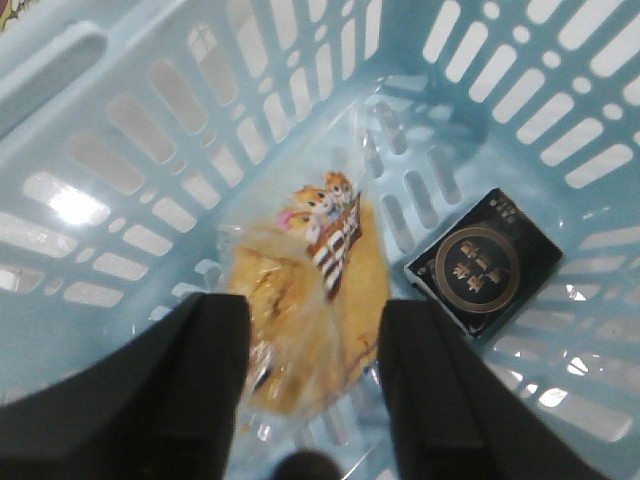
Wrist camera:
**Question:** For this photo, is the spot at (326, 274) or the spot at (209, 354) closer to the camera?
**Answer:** spot at (209, 354)

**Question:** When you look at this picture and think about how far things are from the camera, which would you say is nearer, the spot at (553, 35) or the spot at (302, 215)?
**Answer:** spot at (553, 35)

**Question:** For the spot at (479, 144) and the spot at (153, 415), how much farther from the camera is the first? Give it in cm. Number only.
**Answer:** 24.2

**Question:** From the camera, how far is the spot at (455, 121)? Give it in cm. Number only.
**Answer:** 32.5

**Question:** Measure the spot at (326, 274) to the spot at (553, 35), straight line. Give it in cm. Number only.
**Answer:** 15.8

